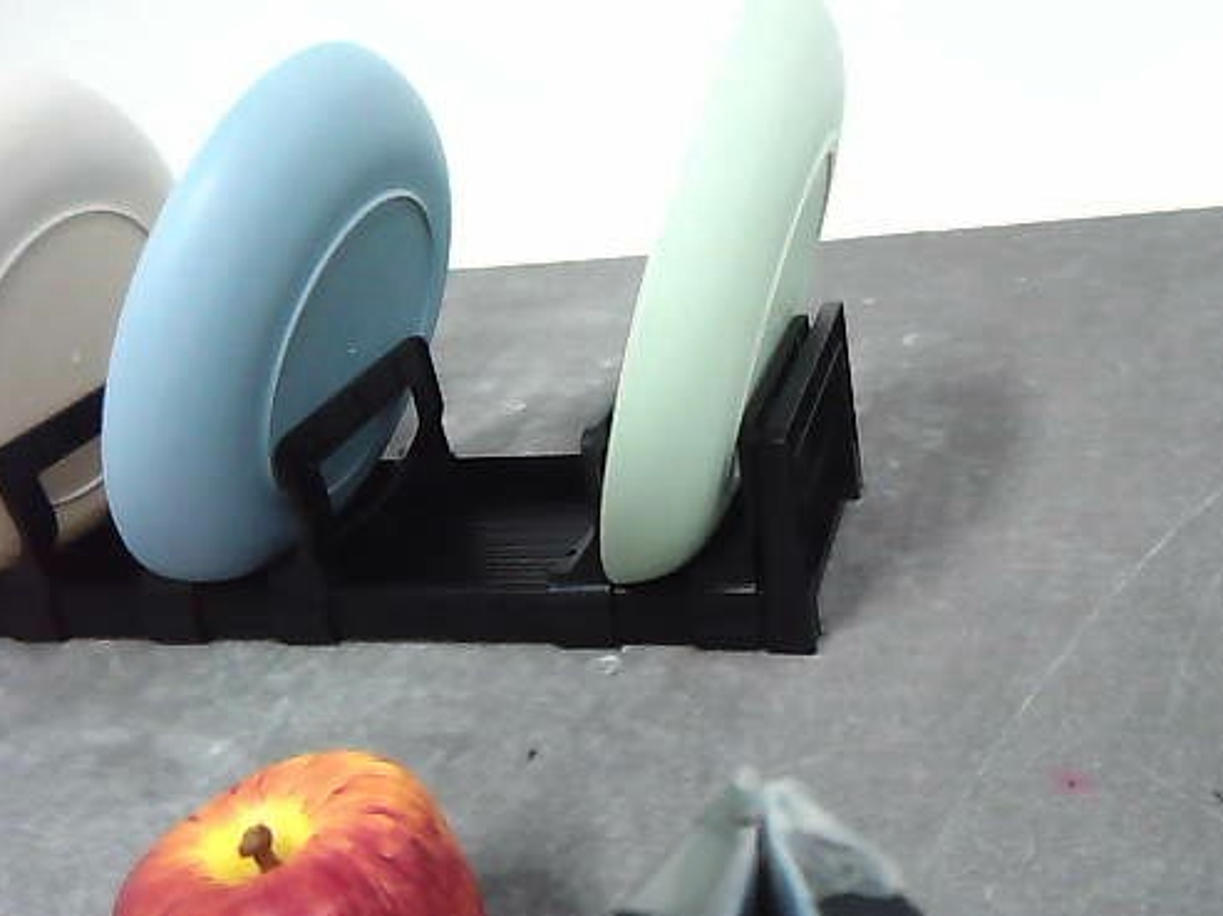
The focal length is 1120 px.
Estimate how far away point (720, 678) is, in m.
0.363
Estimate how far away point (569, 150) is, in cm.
76.9
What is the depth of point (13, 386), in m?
0.405
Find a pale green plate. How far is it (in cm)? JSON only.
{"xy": [725, 274], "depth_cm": 28.5}
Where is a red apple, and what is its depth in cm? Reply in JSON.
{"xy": [303, 897], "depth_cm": 21.6}
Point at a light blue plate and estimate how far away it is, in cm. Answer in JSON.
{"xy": [271, 311], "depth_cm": 33.7}
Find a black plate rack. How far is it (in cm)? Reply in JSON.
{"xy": [450, 562], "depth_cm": 44.2}
